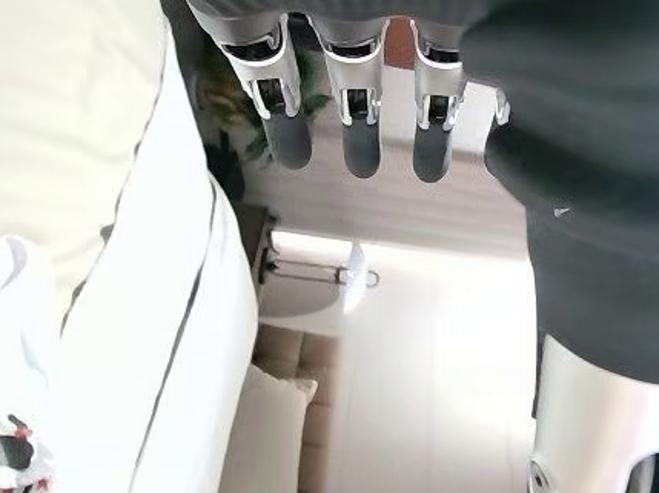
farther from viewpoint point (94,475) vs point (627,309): Point (94,475)
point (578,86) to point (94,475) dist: 91.5cm
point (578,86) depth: 5.0cm
